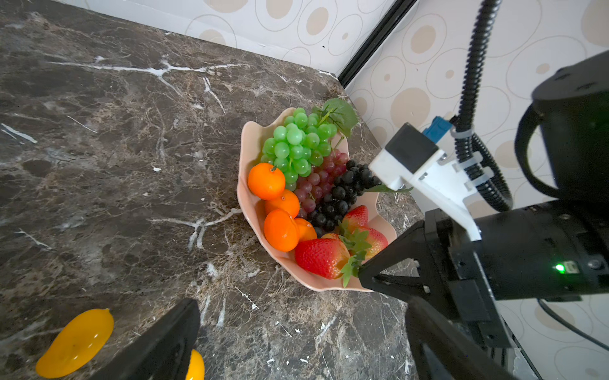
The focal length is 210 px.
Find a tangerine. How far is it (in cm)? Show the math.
Location: (266, 182)
Opposite edges: (250, 171), (282, 192)
Size in the image = sqrt((282 - 250)^2 + (192 - 171)^2) = 38 px
True size: about 4.2 cm
Distance from the camera = focal length * true size / size in the image = 210 * 4.2 / 38 = 23.2 cm
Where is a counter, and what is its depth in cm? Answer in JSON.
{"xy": [115, 165], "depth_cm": 21.8}
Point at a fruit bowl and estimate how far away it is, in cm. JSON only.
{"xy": [250, 141], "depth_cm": 25.6}
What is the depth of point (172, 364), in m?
0.079
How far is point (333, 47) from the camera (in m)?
0.582
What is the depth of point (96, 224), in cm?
18.9
